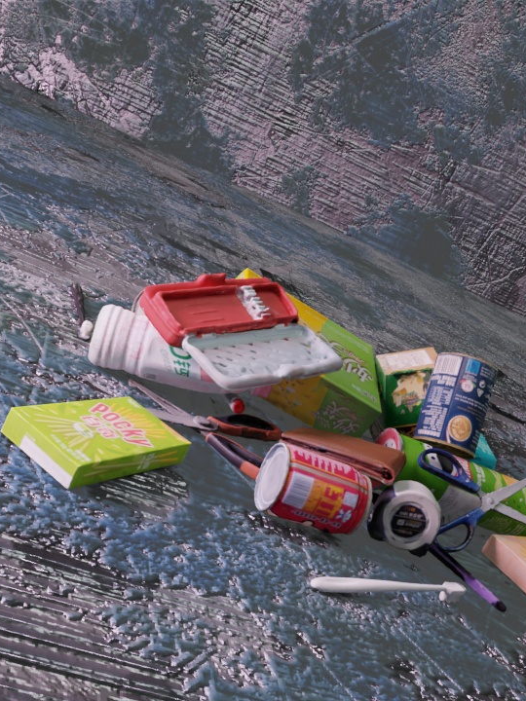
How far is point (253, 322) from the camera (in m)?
0.938
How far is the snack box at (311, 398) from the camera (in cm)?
110.6
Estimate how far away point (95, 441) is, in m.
0.764
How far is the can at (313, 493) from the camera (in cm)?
83.3
